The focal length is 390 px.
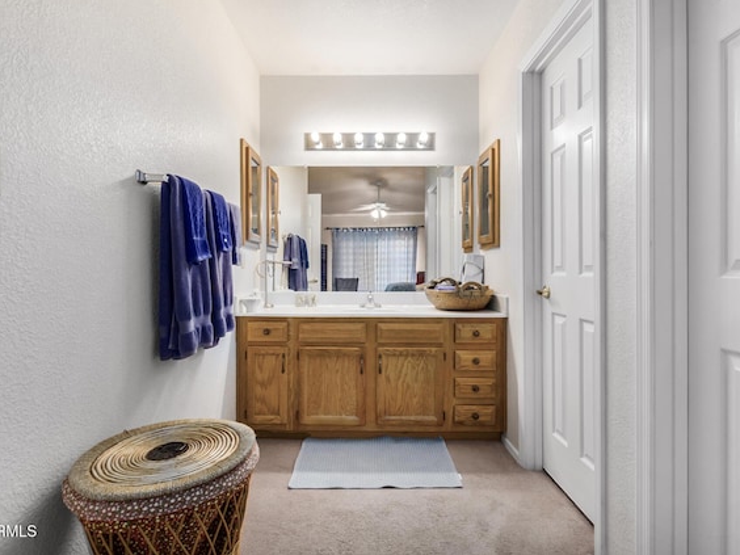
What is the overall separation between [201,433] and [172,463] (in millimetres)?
180

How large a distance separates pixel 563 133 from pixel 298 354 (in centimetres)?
188

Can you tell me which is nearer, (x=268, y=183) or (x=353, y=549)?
(x=353, y=549)

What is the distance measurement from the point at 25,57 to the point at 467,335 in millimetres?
2244

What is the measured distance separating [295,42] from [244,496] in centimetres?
255

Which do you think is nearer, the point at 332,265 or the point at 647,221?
the point at 647,221

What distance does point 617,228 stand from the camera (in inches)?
50.3

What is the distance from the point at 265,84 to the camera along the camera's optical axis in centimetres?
295

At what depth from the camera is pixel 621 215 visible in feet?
4.13

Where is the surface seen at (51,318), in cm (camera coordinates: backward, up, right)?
(-99, -10, -82)

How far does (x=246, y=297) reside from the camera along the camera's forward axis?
100 inches

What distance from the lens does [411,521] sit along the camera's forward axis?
1.66 meters

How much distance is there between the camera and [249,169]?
2604mm

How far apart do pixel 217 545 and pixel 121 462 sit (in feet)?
1.12

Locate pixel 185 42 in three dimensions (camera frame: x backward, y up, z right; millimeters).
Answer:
(-1715, 1045, -821)

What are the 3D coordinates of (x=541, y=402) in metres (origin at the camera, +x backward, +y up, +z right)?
(-2.10, -0.66, 0.91)

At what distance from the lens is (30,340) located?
0.93 metres

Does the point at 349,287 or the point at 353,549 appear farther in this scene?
the point at 349,287

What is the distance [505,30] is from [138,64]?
206cm

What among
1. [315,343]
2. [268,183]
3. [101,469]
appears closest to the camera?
[101,469]

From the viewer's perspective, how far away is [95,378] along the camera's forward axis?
3.79 feet

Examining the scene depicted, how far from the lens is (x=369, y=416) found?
2410mm

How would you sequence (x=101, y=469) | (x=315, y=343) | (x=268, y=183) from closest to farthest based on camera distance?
(x=101, y=469)
(x=315, y=343)
(x=268, y=183)
